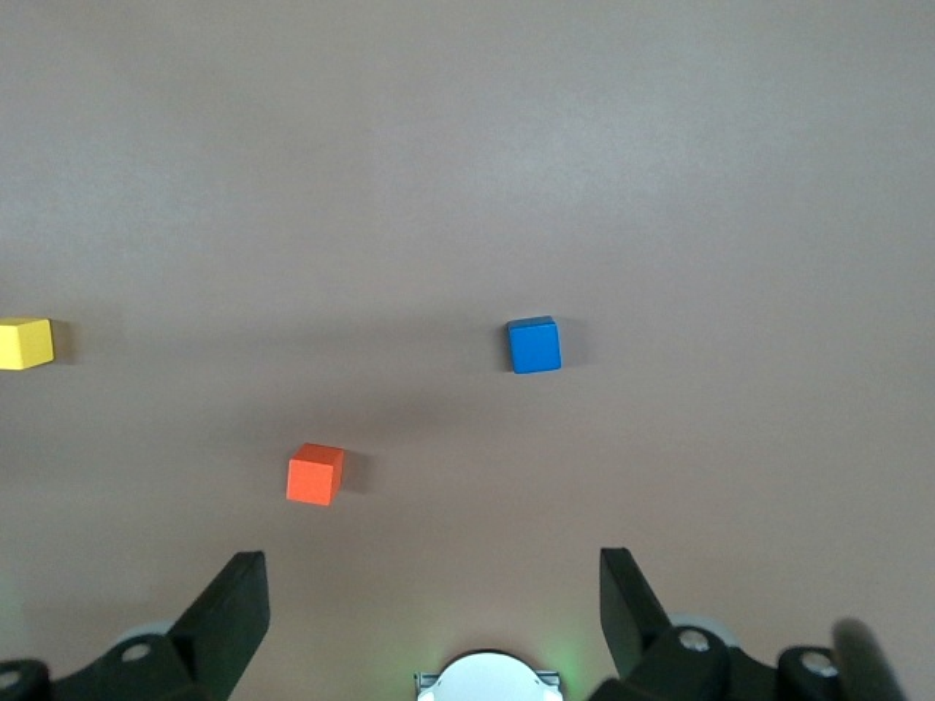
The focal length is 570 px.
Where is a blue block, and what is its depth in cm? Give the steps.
Location: (533, 336)
Edge pixels: (531, 319), (538, 371)
Size in pixels = √((538 - 531)² + (371 - 319)²) = 52 px
True size ≈ 5.5 cm
Distance = focal length × true size / size in pixels = 570 × 5.5 / 52 = 60.3 cm
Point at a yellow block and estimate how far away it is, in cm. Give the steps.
Location: (24, 336)
Edge pixels: (27, 319), (27, 368)
Size in pixels = 368 - 319 = 49 px
True size ≈ 5.5 cm
Distance = focal length × true size / size in pixels = 570 × 5.5 / 49 = 64.0 cm
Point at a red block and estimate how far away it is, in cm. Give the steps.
Location: (316, 466)
Edge pixels: (311, 503), (318, 445)
Size in pixels = √((318 - 311)² + (503 - 445)²) = 58 px
True size ≈ 6.5 cm
Distance = focal length × true size / size in pixels = 570 × 6.5 / 58 = 63.9 cm
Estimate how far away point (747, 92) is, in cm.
56.9
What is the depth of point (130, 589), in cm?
72.3
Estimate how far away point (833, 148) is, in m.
0.58
